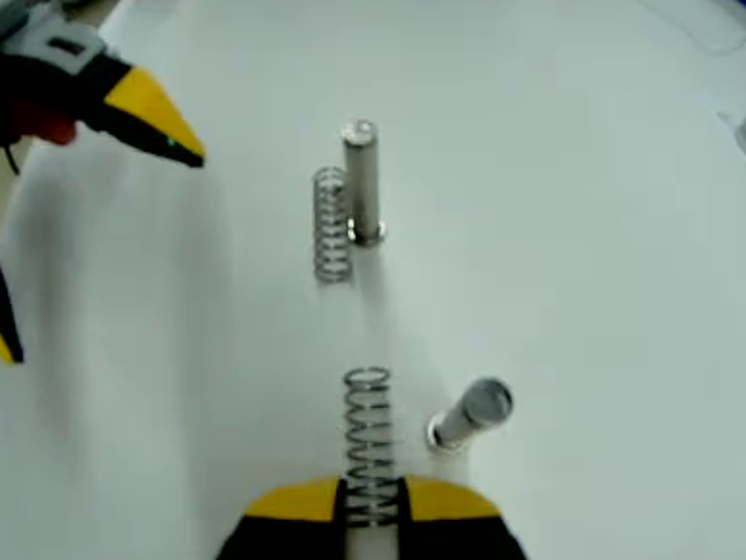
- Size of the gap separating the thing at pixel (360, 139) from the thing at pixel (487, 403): 0.074 m
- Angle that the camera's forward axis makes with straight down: 29°
